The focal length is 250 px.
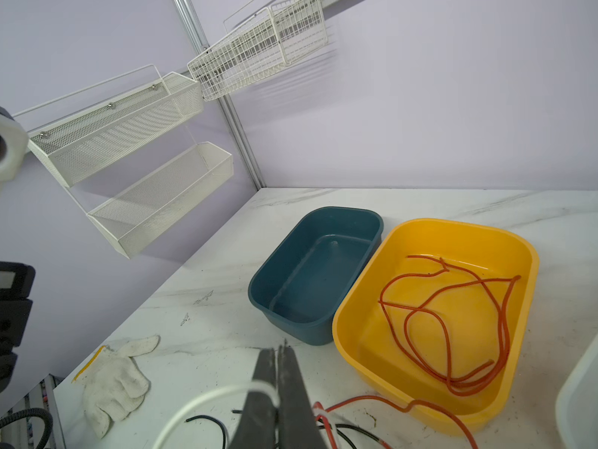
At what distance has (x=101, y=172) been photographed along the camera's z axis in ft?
1.728

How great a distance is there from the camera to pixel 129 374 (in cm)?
42.7

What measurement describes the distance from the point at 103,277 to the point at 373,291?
0.599 m

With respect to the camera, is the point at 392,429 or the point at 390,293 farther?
the point at 390,293

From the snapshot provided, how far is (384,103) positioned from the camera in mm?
542

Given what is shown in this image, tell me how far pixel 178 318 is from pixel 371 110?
23.18 inches

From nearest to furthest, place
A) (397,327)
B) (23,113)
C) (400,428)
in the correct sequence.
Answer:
(400,428) < (397,327) < (23,113)

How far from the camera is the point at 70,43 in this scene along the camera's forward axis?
466 mm

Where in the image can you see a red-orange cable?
(464, 311)

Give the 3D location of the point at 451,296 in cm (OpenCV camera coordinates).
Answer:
(20.6, 9.1, 37.0)

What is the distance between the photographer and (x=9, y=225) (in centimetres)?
42.5

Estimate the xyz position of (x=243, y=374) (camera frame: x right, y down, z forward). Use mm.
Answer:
(-85, 209, 375)

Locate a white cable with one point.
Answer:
(199, 400)

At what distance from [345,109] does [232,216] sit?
1.435 feet

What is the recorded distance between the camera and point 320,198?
0.693 metres

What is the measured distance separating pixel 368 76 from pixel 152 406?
2.231 ft

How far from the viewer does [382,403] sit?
302 millimetres

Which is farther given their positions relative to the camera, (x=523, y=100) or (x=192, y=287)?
(x=192, y=287)

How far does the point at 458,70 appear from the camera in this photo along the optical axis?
1.481 ft
